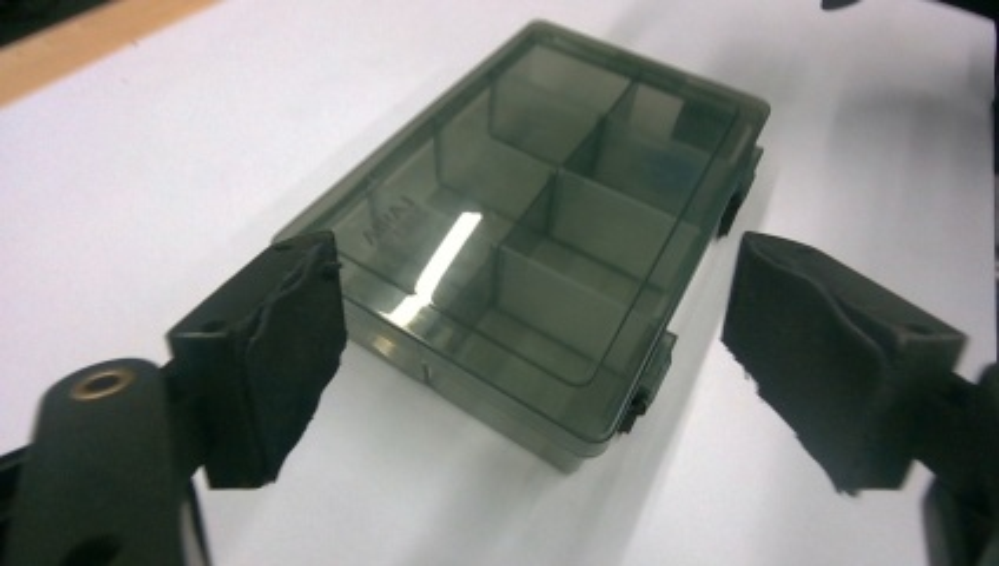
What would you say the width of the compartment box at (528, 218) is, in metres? 0.136 metres
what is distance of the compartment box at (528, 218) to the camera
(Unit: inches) 8.4 inches
